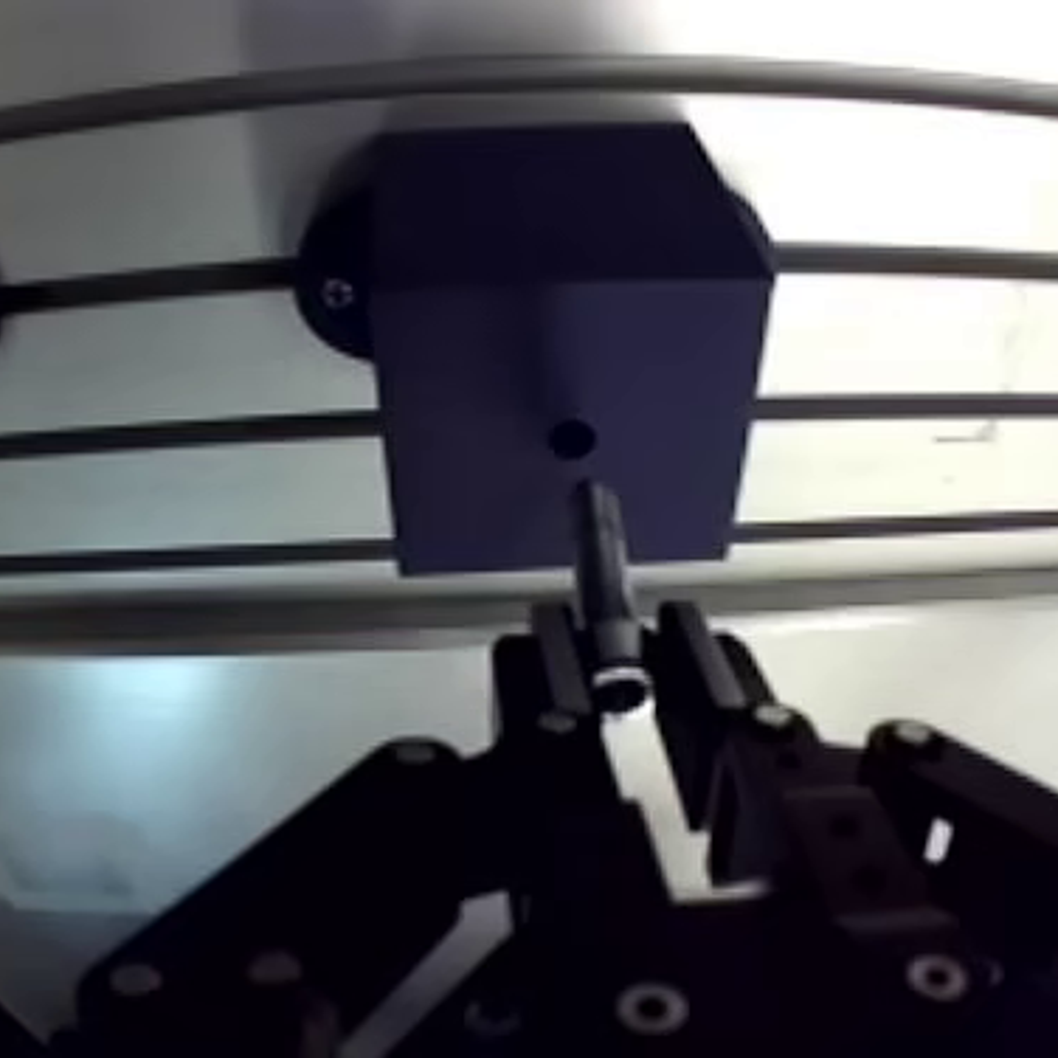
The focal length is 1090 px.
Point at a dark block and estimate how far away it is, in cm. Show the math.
Location: (572, 251)
Opposite edges: (376, 354), (762, 341)
Size in the image = √((762 - 376)² + (354 - 341)²) = 386 px
Actual size ≈ 7.3 cm
Depth = focal length × actual size / size in the image = 1090 × 7.3 / 386 = 20.6 cm
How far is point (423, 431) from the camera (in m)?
0.211
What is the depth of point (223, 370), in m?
0.286
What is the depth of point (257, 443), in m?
0.304
